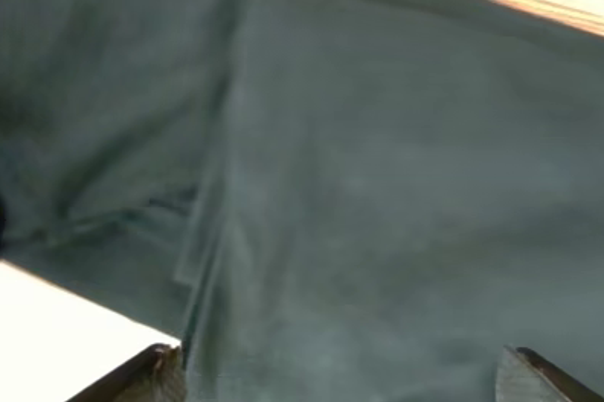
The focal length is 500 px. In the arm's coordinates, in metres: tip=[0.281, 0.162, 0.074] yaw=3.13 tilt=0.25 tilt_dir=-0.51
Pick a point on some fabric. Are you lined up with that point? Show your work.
Fabric: at (372, 180)
Where the gripper would land: (397, 209)
Error right in the picture ≈ -0.009 m
Error up in the picture ≈ 0.011 m
Picture right, in the arm's axes = (cos(yaw), sin(yaw)) = (cos(3.13), sin(3.13)) = (-1.000, 0.012)
Picture up, in the arm's axes = (-sin(yaw), cos(yaw)) = (-0.012, -1.000)
Move = error right * picture right + error up * picture up = -0.009 * (-1.000, 0.012) + 0.011 * (-0.012, -1.000) = (0.009, -0.011) m
Goal = tip + move = (0.281, 0.162) + (0.009, -0.011) = (0.290, 0.151) m
Distance to move = sqrt(0.009^2 + (-0.011)^2) = 0.014 m
Lined up (within 0.02 m)? 0.014 < 0.02, so yes
